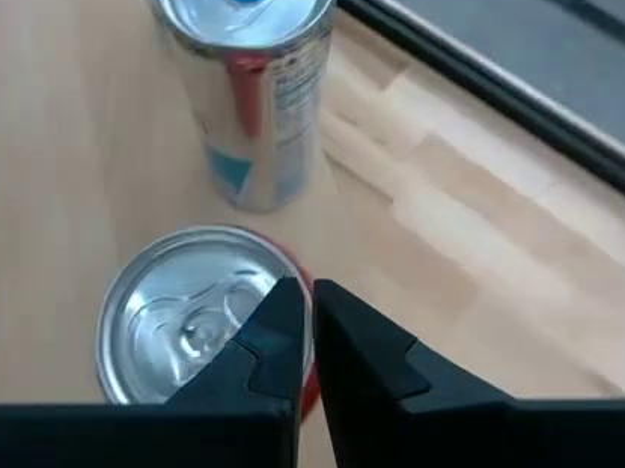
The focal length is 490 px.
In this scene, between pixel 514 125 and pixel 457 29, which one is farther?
pixel 457 29

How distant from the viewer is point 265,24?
0.134 meters

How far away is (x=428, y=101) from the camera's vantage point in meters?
0.449

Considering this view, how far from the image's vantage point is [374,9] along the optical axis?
18.26 inches

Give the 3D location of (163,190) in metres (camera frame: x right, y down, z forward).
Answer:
(-0.080, -0.024, 0.257)

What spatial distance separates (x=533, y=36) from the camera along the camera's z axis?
1.506 metres

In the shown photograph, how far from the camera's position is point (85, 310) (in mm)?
237

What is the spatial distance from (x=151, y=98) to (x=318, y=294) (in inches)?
8.59

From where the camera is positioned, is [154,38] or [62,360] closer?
[62,360]

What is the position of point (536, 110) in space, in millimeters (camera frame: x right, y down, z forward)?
(193, -107, 437)

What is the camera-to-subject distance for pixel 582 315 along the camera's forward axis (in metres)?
0.401

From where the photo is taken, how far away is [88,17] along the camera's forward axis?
0.287 metres

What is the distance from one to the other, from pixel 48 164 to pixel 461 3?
1.564m

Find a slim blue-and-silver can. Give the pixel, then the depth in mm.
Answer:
[249,75], 141 mm

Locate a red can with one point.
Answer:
(185, 328)

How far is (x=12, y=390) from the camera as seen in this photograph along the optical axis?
0.224 metres

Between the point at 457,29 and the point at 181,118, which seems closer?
the point at 181,118

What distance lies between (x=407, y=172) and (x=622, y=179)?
0.176 metres
